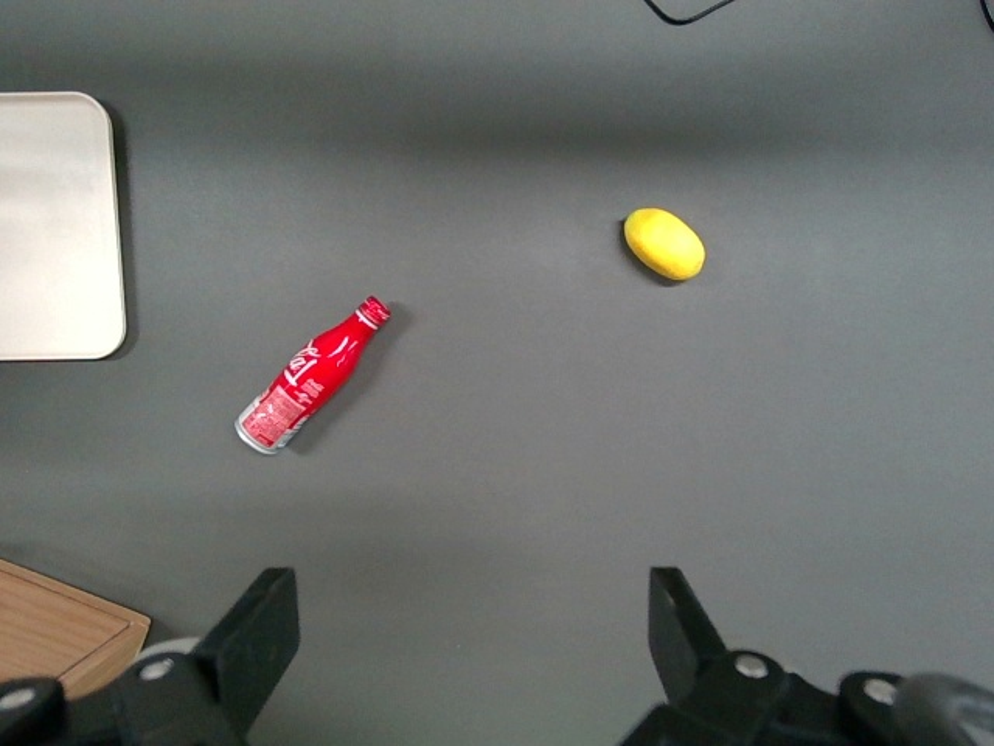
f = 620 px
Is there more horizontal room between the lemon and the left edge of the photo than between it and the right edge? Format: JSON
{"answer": "yes"}
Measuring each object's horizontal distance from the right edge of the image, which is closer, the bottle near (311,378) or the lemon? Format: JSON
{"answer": "the lemon"}
